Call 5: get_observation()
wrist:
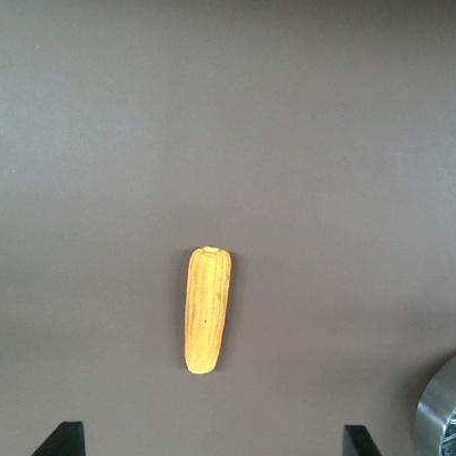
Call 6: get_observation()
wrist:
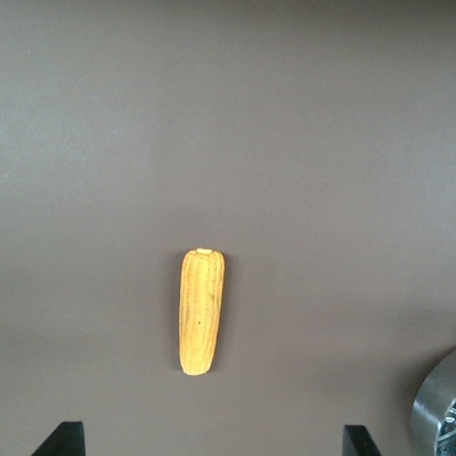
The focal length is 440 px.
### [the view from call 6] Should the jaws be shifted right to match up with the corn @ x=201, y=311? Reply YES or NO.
NO.

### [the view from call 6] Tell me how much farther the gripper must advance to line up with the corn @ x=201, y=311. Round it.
36 cm or so.

